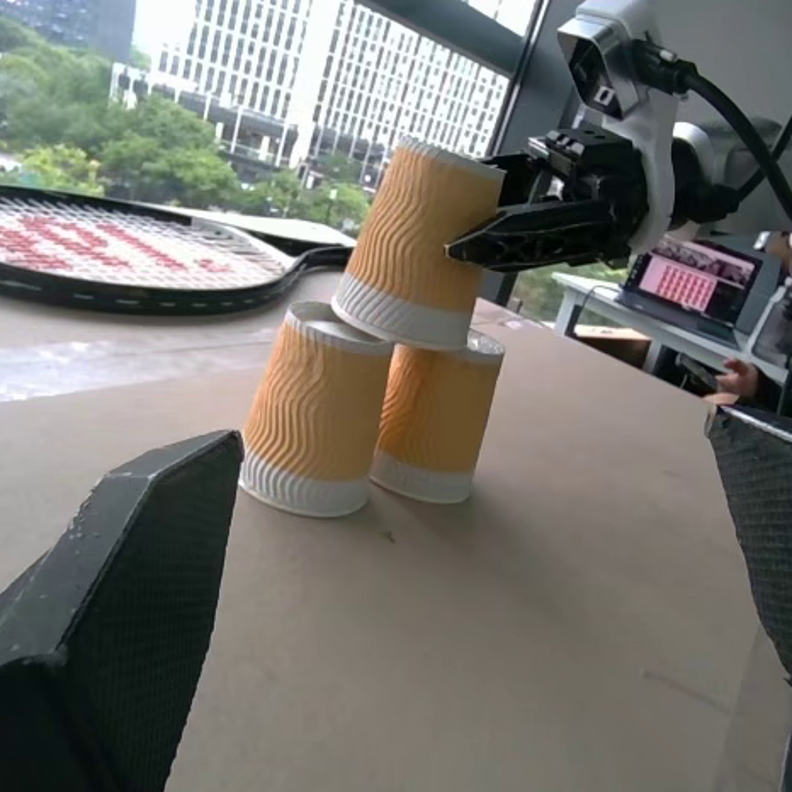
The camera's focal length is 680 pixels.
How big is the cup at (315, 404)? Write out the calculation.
True span ≈ 10.2 cm
Edges: (297, 513), (332, 309)
Span in pixels = sqrt((332 - 297)^2 + (513 - 309)^2) = 207 px
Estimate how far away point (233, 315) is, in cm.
52.8
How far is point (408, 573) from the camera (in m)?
0.28
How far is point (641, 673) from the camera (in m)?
0.27
